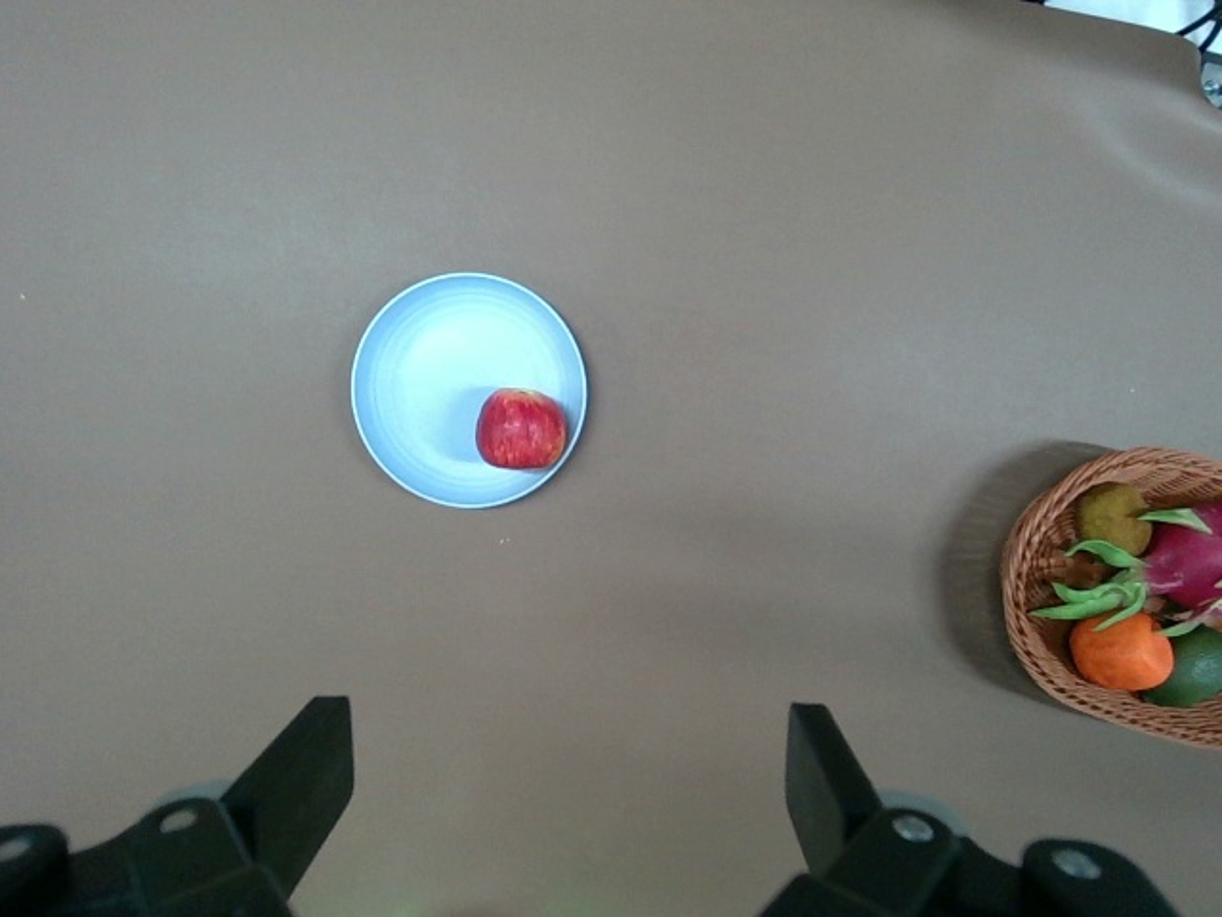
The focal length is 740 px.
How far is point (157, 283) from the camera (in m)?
0.627
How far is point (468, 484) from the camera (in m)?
0.649
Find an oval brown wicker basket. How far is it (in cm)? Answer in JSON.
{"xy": [1173, 478], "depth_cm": 64.4}
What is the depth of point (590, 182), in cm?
63.8
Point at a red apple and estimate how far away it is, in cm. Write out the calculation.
Position in the image: (520, 428)
Edge pixels: (476, 428), (566, 428)
Apparent span = 566 - 476 = 90 px
True span ≈ 7.2 cm
Depth = focal length × true span / apparent span = 740 × 7.2 / 90 = 59.2 cm
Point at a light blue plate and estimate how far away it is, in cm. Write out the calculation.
Position in the image: (455, 339)
Edge pixels: (352, 390), (587, 390)
Apparent span = 587 - 352 = 235 px
True span ≈ 19.9 cm
Depth = focal length × true span / apparent span = 740 × 19.9 / 235 = 62.7 cm
